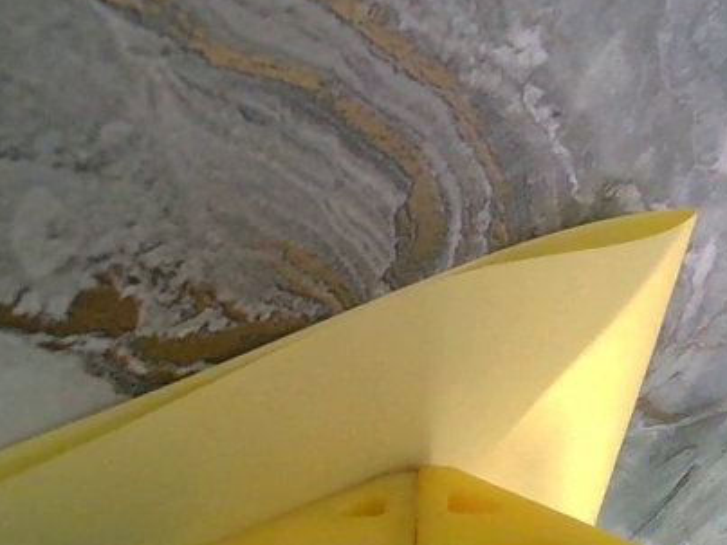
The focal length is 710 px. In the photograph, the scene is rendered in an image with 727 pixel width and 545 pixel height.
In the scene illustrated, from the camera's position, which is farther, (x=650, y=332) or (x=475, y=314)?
(x=650, y=332)

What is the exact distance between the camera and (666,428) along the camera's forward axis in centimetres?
14.0

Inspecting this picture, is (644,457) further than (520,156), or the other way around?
(644,457)

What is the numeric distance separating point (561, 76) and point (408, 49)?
0.02 m

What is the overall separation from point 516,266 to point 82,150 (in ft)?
0.17

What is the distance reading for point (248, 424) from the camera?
6.9 centimetres

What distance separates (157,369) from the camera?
6.1cm

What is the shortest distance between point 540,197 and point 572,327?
2.2cm

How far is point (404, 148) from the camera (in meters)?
0.07

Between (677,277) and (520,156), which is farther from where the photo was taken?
(677,277)

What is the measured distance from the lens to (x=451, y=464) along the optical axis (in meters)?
0.09

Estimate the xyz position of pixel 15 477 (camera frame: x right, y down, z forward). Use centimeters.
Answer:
(-2.7, 1.6, 5.7)

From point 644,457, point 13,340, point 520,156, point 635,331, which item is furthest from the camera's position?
point 644,457

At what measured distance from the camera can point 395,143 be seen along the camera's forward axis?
0.212ft

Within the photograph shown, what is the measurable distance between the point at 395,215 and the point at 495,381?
31mm

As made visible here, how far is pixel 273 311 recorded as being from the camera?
6.6 cm

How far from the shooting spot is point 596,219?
0.09m

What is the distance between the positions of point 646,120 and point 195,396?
0.06 metres

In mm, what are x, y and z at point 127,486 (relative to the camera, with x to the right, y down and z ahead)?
(-21, 19, 64)

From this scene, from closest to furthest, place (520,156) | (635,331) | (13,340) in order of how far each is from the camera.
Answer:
(13,340) < (520,156) < (635,331)

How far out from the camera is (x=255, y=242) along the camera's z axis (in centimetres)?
6.1

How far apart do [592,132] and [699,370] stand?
76mm

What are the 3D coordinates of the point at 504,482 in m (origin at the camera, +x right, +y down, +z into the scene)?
(0.020, 0.030, 0.102)
